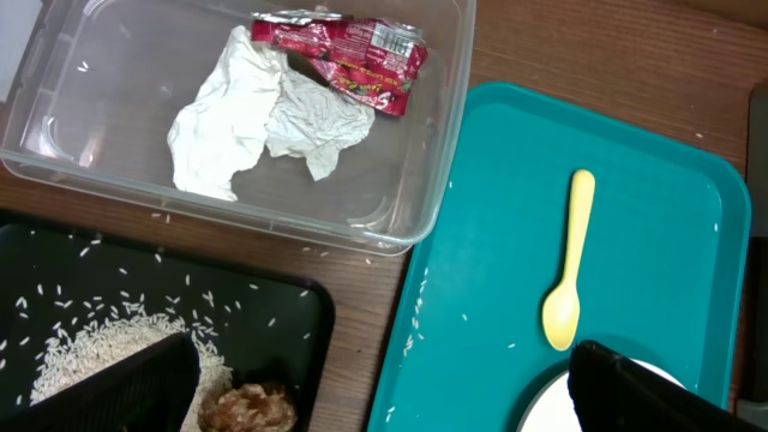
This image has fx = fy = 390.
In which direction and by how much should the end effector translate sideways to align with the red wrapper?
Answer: 1.5 centimeters left.
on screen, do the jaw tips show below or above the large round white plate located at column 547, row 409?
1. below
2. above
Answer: 2
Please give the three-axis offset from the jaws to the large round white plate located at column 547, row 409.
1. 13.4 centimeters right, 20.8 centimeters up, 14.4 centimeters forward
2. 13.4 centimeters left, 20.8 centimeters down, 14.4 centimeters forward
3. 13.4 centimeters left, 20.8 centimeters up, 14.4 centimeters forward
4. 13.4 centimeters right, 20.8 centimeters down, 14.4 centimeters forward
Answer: 4
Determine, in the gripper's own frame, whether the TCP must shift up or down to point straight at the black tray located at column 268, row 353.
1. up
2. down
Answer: 2
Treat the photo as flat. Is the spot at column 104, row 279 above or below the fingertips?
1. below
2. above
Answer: 2
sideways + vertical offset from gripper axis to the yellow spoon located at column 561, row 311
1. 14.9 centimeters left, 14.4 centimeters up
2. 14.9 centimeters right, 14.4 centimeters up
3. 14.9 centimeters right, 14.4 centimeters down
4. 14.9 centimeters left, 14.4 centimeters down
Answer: 3
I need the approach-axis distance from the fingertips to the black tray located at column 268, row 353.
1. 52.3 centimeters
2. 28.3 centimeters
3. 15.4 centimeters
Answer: 3
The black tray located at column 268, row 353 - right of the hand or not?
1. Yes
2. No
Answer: 2
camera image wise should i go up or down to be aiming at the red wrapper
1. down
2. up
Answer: 2
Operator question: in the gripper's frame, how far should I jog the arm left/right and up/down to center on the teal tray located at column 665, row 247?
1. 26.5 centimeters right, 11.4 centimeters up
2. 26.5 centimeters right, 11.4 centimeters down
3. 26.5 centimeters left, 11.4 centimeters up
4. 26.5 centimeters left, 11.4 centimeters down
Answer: 2
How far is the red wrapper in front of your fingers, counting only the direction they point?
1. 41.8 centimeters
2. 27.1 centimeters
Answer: 2
